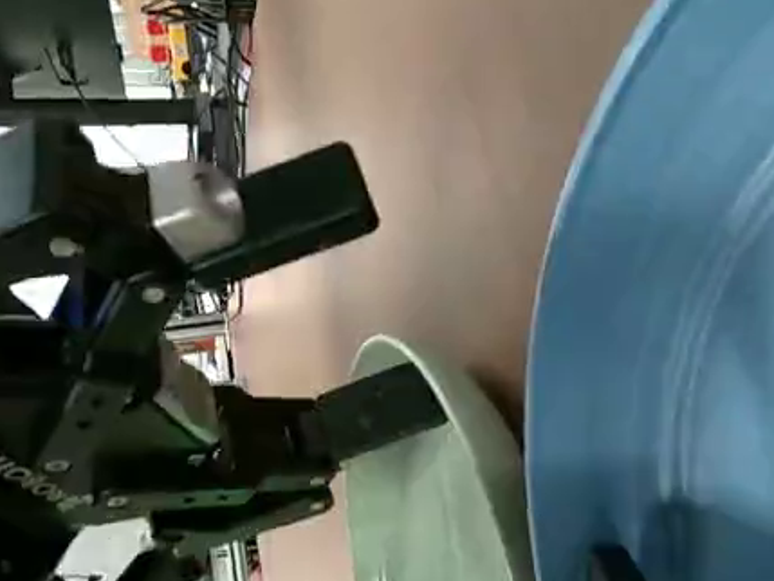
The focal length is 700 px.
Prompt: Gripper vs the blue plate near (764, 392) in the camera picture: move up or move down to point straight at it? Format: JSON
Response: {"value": "up"}

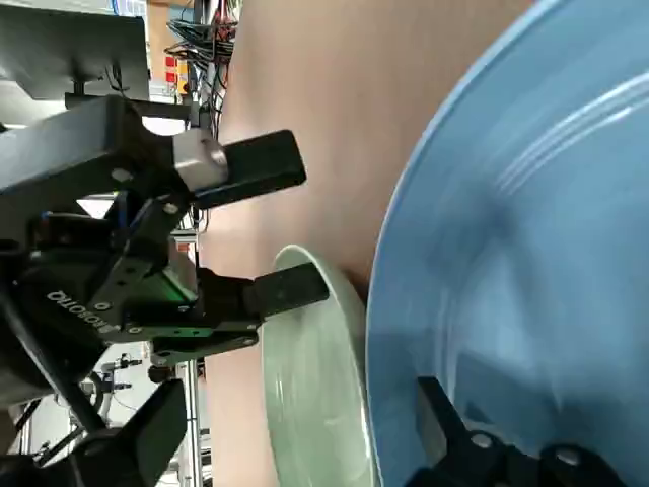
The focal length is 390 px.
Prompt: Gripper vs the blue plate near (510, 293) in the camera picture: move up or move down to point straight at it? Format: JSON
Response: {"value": "up"}

